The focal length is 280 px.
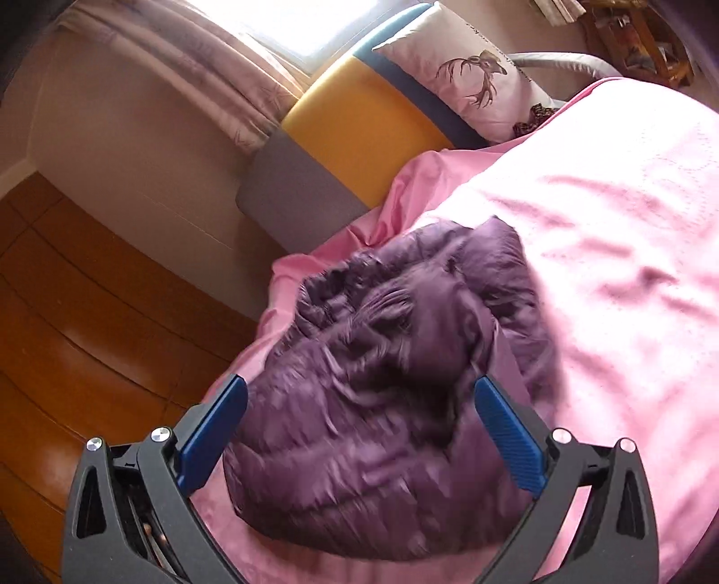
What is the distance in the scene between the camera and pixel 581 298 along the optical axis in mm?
154

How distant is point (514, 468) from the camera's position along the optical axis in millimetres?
75

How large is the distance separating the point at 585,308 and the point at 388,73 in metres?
0.966

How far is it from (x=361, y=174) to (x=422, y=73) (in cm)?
43.6

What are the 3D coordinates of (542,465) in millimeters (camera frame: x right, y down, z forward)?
(55, 49, 60)

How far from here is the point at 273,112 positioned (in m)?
0.951

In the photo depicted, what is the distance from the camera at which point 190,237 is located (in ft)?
4.729

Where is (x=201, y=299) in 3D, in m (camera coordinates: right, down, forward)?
(-1.106, -0.026, 1.728)

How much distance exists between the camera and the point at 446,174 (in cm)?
71.0

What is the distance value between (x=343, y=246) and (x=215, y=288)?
47.88 inches

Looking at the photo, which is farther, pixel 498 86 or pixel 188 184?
pixel 188 184

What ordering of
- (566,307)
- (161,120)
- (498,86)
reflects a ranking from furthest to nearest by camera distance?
(161,120), (498,86), (566,307)

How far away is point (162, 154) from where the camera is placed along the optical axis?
1.014 metres

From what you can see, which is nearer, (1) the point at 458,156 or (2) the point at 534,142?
(2) the point at 534,142

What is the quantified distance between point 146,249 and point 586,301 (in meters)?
2.083

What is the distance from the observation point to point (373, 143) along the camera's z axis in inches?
34.02

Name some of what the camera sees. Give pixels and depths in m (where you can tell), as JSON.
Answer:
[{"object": "pink bedspread", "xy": [607, 252]}, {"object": "deer-print pillow", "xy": [472, 77], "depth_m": 0.578}]

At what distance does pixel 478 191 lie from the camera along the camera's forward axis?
1.021 ft
